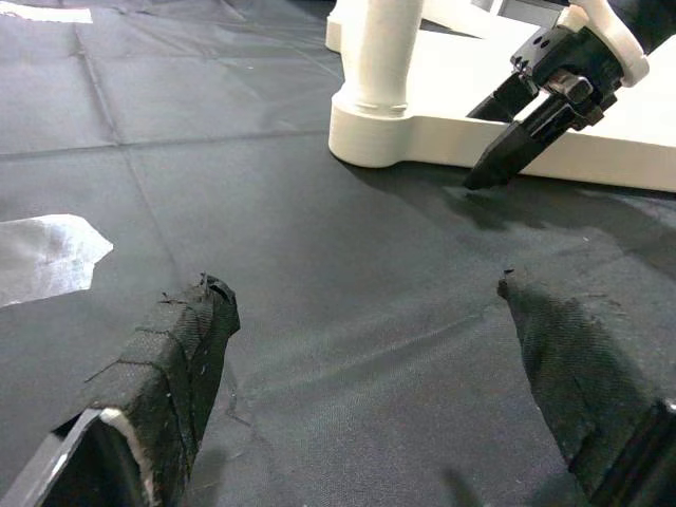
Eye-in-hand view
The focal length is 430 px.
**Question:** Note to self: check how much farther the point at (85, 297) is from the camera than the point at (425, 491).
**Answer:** 3.4 cm

